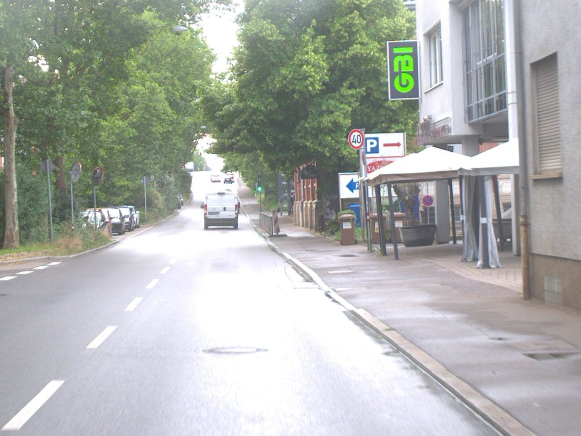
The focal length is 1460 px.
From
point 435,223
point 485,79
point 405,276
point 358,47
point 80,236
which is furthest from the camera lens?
point 358,47

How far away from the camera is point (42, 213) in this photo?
157ft

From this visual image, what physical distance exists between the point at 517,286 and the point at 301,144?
128 feet

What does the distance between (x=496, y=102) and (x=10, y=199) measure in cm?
1717

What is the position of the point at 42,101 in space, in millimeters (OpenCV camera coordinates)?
(-8729, -4074, 51287)

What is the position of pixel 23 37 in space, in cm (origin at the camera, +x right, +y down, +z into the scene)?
(-759, -509, 4138)

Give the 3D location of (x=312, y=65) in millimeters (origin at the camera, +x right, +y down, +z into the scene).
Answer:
(893, -6281, 60596)

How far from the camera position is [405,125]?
199 ft

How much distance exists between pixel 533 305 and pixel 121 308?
5.94 meters

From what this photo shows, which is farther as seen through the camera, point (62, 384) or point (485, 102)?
point (485, 102)

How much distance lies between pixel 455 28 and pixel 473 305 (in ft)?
70.5

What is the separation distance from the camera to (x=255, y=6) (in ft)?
210

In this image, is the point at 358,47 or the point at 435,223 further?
the point at 358,47

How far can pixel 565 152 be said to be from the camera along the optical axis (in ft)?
64.4

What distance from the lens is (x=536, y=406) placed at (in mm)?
10311

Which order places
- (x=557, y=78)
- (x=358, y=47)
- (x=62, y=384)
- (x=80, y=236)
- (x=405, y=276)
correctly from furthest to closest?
(x=358, y=47) > (x=80, y=236) > (x=405, y=276) > (x=557, y=78) > (x=62, y=384)

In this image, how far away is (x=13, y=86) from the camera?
46.5 meters

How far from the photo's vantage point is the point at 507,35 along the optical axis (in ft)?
114

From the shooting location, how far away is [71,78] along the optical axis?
52.7 meters

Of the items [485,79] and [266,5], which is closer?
[485,79]

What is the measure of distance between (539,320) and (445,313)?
5.83 ft

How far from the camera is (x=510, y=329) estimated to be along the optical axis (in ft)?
53.3

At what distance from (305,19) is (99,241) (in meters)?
15.9
